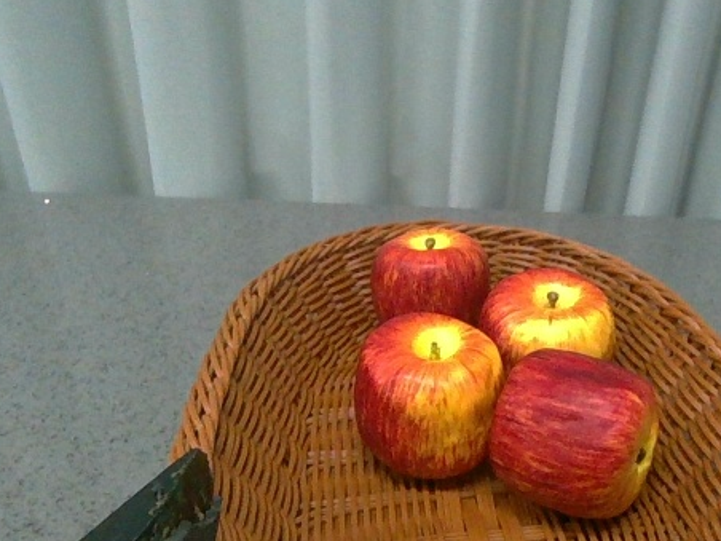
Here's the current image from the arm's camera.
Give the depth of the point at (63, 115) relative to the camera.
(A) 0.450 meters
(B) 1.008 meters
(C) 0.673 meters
(C) 0.673 meters
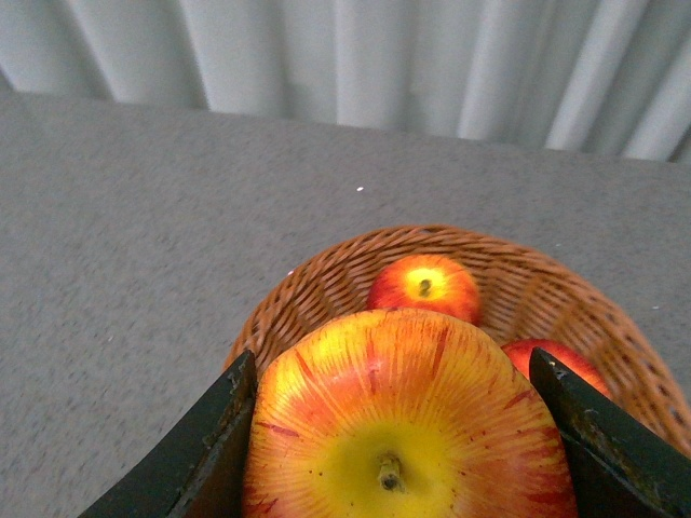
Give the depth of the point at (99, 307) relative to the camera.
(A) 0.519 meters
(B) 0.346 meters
(B) 0.346 meters
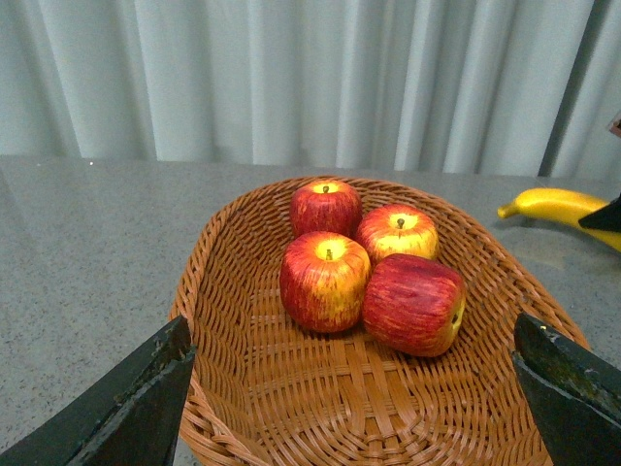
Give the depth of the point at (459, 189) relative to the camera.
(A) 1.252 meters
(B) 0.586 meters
(B) 0.586 meters
